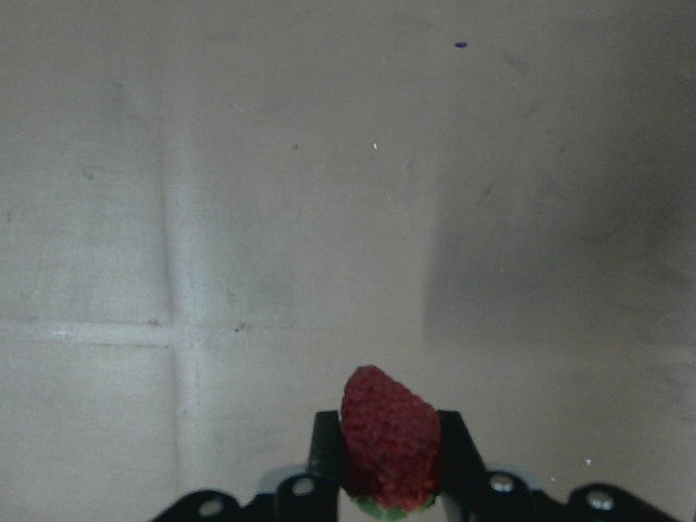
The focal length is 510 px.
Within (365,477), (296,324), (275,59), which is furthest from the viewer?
(296,324)

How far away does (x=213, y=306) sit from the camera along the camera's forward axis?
0.210m

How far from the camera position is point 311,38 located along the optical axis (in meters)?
0.186

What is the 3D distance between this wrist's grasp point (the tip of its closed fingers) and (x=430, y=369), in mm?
60

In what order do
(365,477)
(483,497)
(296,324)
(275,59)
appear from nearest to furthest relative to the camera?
1. (483,497)
2. (365,477)
3. (275,59)
4. (296,324)

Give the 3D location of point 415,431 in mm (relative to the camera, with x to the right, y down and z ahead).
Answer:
(18, 45, 135)

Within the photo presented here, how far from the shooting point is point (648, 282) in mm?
204

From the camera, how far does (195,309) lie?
21.1 centimetres

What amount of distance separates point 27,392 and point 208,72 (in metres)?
0.159

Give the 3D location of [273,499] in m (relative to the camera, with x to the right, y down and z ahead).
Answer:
(-0.017, 0.054, 0.115)

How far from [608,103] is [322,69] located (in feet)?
0.355

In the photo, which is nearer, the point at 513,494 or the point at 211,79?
the point at 513,494

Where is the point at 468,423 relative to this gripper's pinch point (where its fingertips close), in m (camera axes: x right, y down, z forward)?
(0.040, 0.012, 0.060)

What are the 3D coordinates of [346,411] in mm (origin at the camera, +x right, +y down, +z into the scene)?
(-1, 43, 145)

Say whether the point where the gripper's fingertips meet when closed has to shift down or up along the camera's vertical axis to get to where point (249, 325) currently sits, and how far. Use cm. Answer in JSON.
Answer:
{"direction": "up", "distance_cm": 3.1}

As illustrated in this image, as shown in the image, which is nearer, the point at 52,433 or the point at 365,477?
the point at 365,477

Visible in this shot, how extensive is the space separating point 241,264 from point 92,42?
0.327 ft

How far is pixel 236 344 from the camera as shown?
214 mm

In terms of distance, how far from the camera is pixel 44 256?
0.679 feet

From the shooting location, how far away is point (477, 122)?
0.192 m

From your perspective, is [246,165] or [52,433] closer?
[246,165]

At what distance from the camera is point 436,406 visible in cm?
21.9

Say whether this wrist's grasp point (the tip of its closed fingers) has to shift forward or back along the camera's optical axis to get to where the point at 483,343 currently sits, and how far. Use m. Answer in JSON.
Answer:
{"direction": "forward", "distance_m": 0.051}

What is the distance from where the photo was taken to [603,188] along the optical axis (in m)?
0.196

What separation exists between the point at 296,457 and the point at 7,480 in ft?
0.445

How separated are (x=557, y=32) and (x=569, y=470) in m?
0.183

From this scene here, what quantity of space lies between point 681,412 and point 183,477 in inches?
8.74
